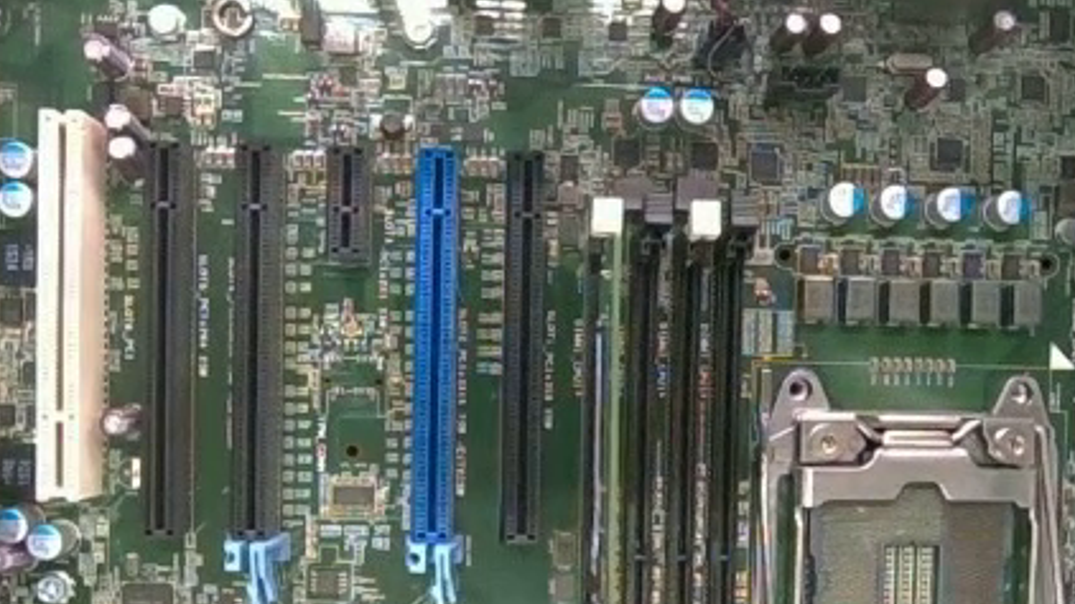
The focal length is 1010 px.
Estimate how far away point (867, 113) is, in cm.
24.4
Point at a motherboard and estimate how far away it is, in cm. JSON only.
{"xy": [620, 337], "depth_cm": 23.9}
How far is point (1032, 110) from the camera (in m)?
0.247
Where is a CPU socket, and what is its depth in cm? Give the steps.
Location: (908, 561)
Endpoints: (755, 578), (1060, 578)
Size in the image = 1060 - 755 = 305 px
Physical size: about 7.8 cm
Distance = focal length * physical size / size in the image = 1010 * 7.8 / 305 = 25.8 cm
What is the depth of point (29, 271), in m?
0.226
